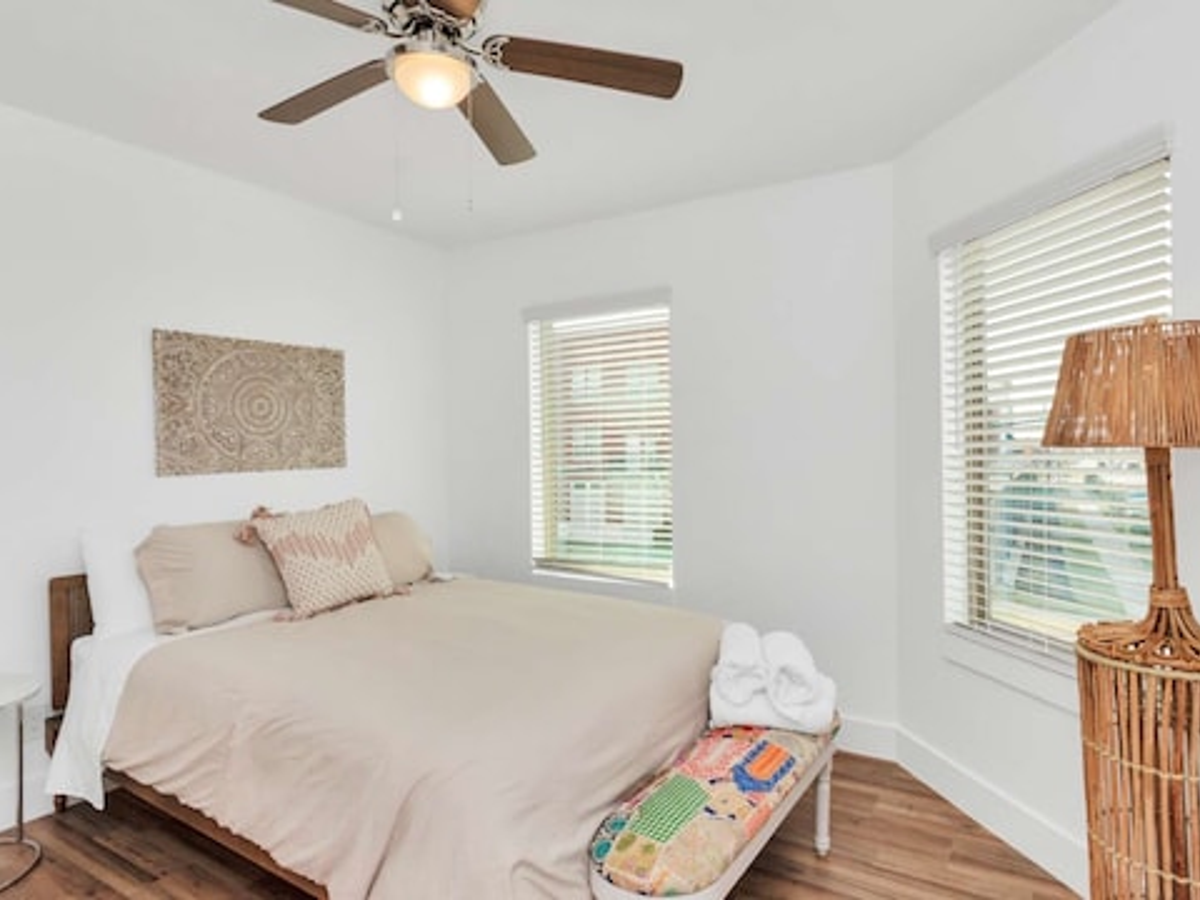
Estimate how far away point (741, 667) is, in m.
2.252
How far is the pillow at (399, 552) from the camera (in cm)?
333.0
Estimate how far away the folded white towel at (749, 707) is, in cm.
220.1
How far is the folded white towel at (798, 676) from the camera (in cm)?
222.3
